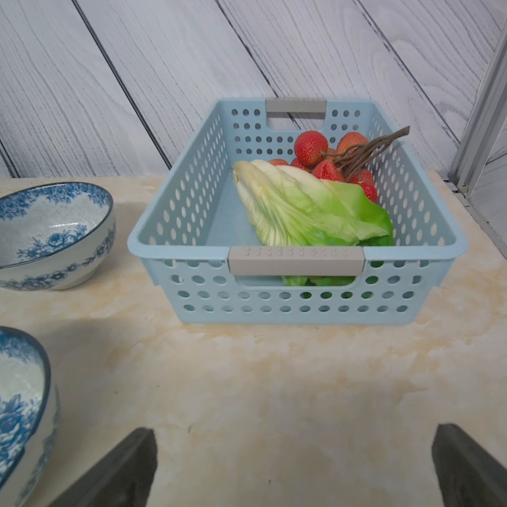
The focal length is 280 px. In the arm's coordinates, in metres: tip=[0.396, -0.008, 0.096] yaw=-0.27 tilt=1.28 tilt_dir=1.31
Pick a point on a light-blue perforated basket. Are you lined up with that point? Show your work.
Light-blue perforated basket: at (297, 303)
Going straight down, the gripper lands at: (292, 488)
Error right in the image ≈ 0.003 m
Error up in the image ≈ 0.095 m
Image right, in the arm's axes = (cos(yaw), sin(yaw)) = (cos(-0.27), sin(-0.27)) = (0.964, -0.267)
Image up, in the arm's axes = (-sin(yaw), cos(yaw)) = (0.267, 0.964)
Move = error right * image right + error up * image up = 0.003 * (0.964, -0.267) + 0.095 * (0.267, 0.964) = (0.028, 0.091) m
New position = tip + move = (0.396, -0.008) + (0.028, 0.091) = (0.424, 0.083) m
Distance to move = sqrt(0.028^2 + 0.091^2) = 0.095 m
Lined up (within 0.02 m)? 0.095 >= 0.02, so no
